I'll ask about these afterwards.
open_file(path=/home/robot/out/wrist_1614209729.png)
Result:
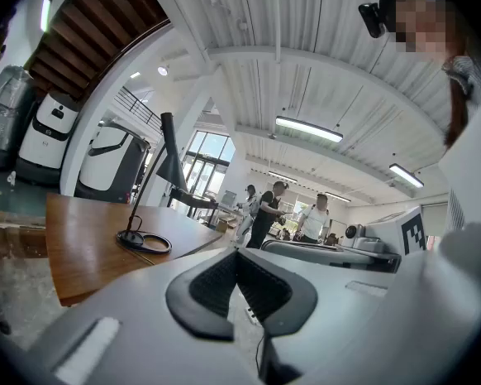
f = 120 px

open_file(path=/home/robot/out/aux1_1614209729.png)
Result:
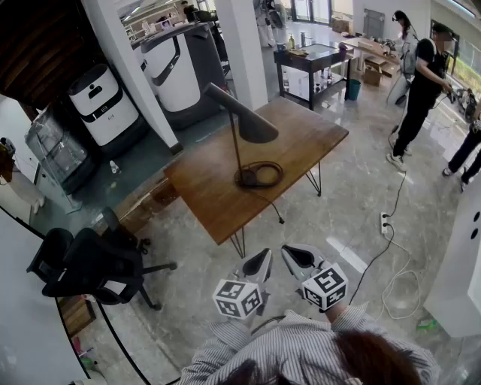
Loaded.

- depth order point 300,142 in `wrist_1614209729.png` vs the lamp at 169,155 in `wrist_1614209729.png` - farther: point 300,142 in `wrist_1614209729.png`
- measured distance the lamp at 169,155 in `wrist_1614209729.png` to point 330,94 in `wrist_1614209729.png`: 2.23 m
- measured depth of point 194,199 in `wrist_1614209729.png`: 1.82 m
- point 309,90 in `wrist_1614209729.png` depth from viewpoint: 1.42 m
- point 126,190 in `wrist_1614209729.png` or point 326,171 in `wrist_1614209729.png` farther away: point 326,171 in `wrist_1614209729.png`
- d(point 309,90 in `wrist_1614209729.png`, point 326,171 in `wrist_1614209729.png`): 2.87 m
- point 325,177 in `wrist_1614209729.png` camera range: 4.05 m
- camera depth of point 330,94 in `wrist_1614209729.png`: 1.30 m
